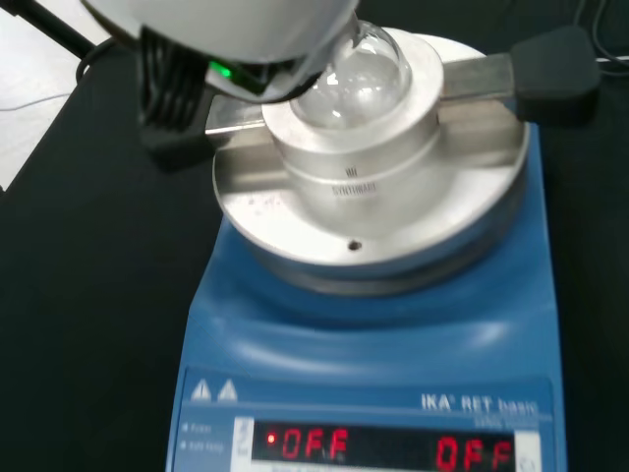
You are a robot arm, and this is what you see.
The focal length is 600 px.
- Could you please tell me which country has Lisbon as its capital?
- Lisbon is the capital of Portugal.
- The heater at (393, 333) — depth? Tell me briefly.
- 0.27 meters.
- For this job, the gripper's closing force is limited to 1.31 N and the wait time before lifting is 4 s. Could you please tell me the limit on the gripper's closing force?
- The gripper's closing force is limited to 1.31 N.
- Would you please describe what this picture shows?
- A blue IKA RET basic hotplate stirrer stands on a black surface with a round metal block on top holding rounded clear glassware, its red displays read OFF, and part of a gripper is visible at the top.
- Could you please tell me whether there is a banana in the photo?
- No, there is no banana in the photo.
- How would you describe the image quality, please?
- Slightly blurry and soft
